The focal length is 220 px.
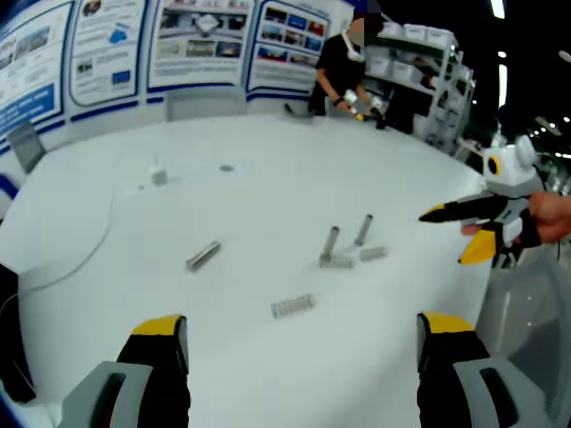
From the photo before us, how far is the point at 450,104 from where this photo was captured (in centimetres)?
217.9

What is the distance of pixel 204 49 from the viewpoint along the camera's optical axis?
1.544 meters

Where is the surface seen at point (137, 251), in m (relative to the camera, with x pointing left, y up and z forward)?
(0.219, -0.055, 0.276)

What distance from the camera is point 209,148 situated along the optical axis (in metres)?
0.625

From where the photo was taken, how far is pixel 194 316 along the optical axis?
0.721ft

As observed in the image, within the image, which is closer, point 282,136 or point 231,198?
point 231,198

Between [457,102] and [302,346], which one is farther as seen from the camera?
[457,102]

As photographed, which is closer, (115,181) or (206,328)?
(206,328)

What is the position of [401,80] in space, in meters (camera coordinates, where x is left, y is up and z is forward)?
(-1.212, 1.432, 1.841)

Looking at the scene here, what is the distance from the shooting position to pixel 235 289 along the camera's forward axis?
0.262 metres

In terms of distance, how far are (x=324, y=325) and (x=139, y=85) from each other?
7.085 feet

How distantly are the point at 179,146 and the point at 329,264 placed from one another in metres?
0.573

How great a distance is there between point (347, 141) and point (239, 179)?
0.604m

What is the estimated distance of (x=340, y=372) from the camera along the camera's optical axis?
0.610 ft

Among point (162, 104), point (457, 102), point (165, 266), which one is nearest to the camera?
point (165, 266)

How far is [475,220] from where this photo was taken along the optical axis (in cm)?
24.8

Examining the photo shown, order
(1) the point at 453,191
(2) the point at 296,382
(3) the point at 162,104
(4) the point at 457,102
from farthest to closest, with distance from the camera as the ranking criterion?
(4) the point at 457,102 > (3) the point at 162,104 > (1) the point at 453,191 > (2) the point at 296,382

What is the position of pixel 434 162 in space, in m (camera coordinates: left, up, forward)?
(-0.777, 0.271, 0.967)

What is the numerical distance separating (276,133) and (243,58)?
1625mm

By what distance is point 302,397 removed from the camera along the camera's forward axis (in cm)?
16.1

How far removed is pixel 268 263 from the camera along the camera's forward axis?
0.305m

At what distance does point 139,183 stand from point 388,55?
4212mm

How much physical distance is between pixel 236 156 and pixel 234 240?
0.335 m
